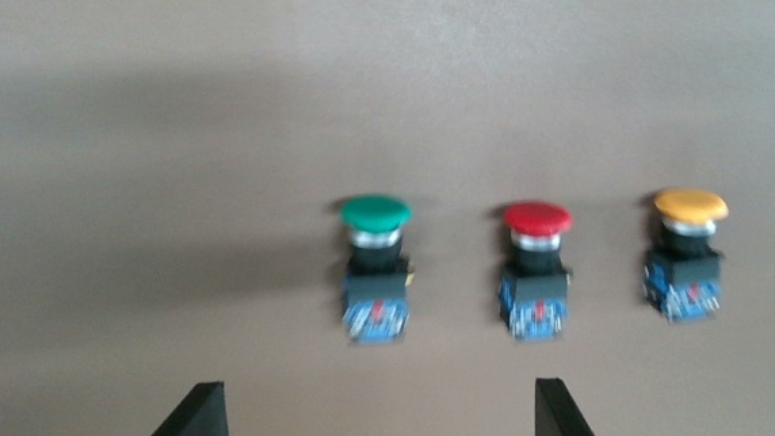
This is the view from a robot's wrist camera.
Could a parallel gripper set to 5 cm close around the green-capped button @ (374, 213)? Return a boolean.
true
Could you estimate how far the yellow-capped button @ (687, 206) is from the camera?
approximately 30.9 cm
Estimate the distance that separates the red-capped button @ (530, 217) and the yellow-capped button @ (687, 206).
approximately 9.7 cm
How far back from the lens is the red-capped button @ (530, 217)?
approximately 29.9 cm
